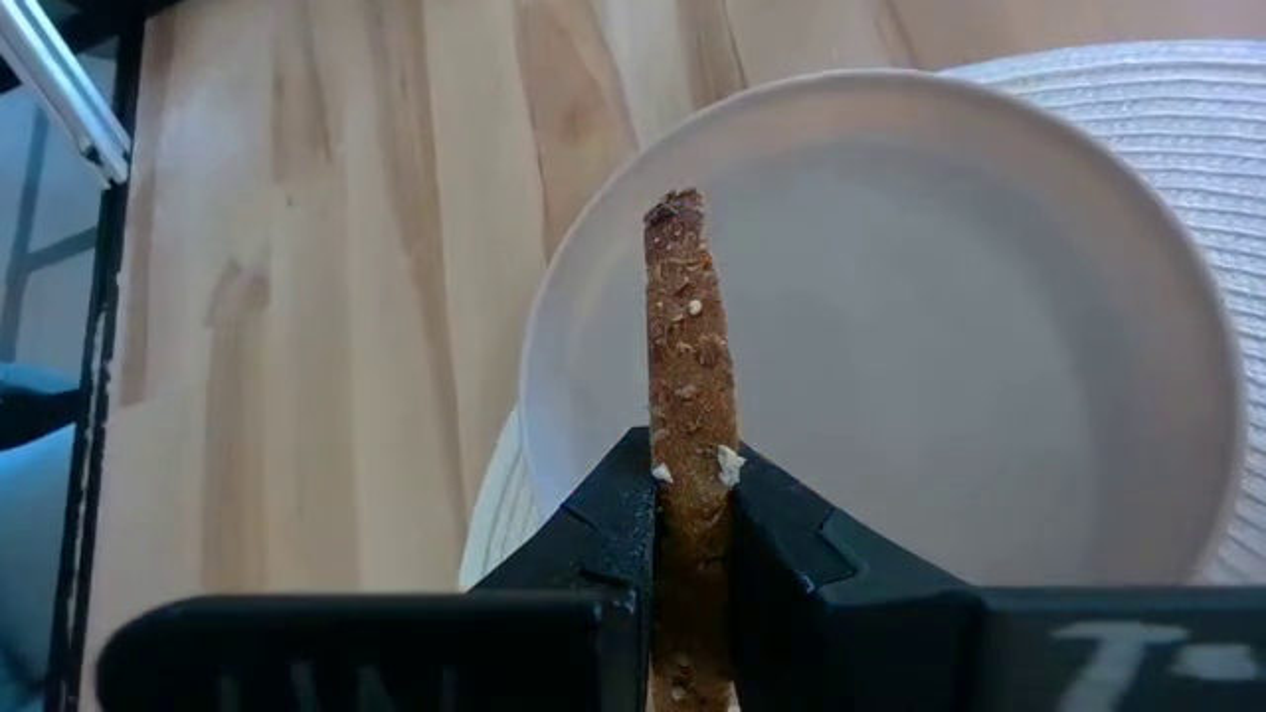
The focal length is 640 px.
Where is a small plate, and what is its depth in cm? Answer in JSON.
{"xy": [930, 337], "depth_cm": 19.0}
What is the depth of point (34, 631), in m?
0.28
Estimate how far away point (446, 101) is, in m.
0.28
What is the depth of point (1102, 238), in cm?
18.0
